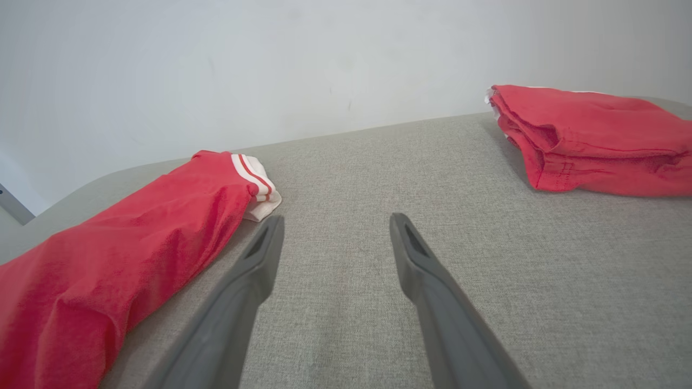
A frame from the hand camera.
[request] What is the Euclidean distance between the spot at (107, 220) and the spot at (334, 334) (cm)?
[reply] 20.7cm
[request] How far back from the lens is the spot at (70, 31) (cm)?
[reply] 53.5cm
[request] Could you check which is nearer to the camera, the spot at (612, 127) or the spot at (323, 67)?
[reply] the spot at (612, 127)
